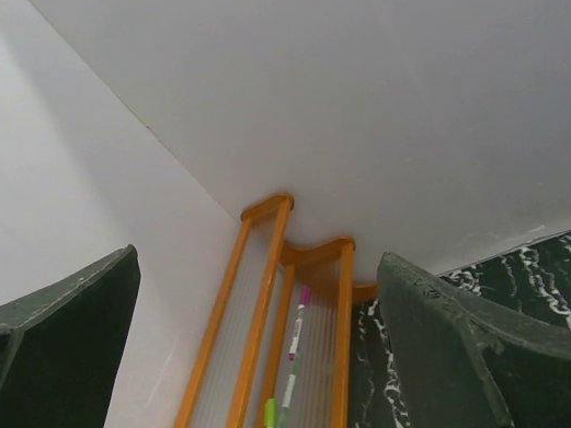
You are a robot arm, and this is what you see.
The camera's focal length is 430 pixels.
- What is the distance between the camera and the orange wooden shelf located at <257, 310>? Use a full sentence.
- Seen from the camera, the orange wooden shelf located at <257, 310> lies at a depth of 55.9 centimetres.
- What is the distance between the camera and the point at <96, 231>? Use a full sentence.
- Seen from the camera, the point at <96, 231> lies at a depth of 51.7 centimetres.
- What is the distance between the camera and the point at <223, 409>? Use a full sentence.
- Seen from the camera, the point at <223, 409> lies at a depth of 47.9 centimetres.
